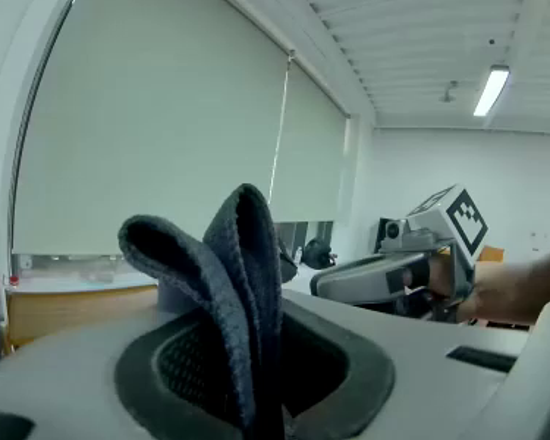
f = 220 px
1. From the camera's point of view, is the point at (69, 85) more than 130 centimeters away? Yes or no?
No.
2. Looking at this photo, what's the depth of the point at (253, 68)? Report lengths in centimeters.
153 centimeters.
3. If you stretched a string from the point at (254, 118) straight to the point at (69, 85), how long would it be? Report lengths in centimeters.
130 centimeters.
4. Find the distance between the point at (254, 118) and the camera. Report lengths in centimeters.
164 centimeters.
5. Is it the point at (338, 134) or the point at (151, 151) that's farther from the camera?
The point at (338, 134).
